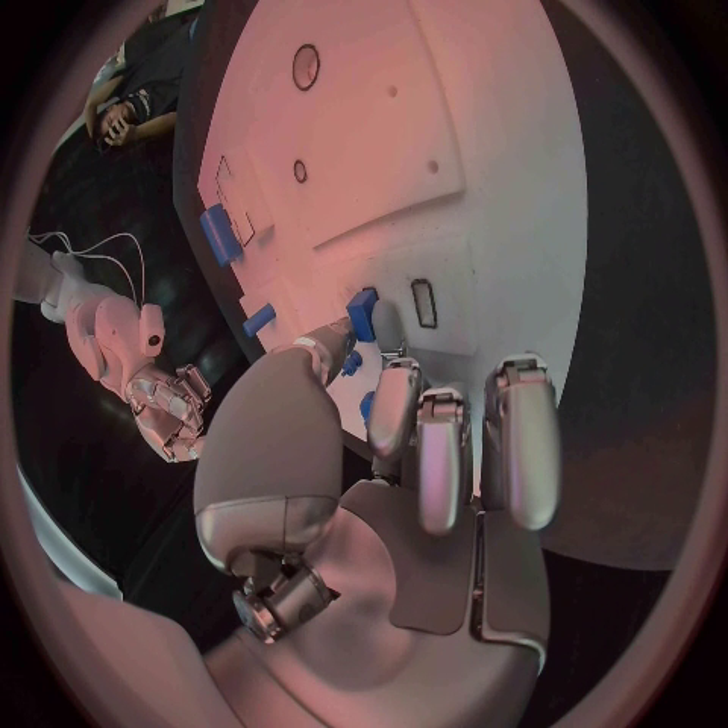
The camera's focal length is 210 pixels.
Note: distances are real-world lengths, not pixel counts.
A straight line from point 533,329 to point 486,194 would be 5.5 centimetres long.
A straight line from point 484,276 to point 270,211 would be 16.1 centimetres long.
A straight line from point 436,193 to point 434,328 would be 5.6 centimetres long.
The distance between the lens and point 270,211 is 14.2 centimetres.
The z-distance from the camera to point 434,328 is 10.9 centimetres.
